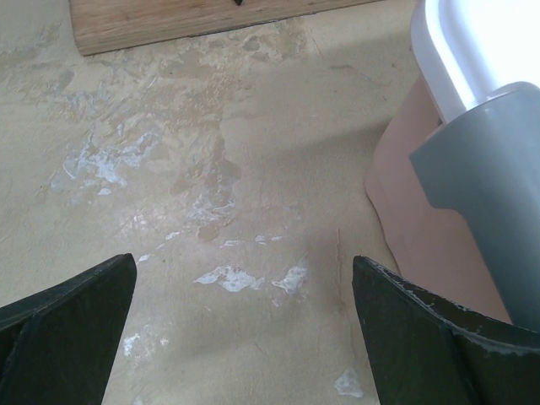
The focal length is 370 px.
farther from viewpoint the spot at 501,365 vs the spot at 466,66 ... the spot at 466,66
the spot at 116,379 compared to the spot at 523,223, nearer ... the spot at 523,223
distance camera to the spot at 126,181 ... 24.2 centimeters
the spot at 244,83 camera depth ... 26.9 centimeters
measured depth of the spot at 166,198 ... 24.1 centimeters
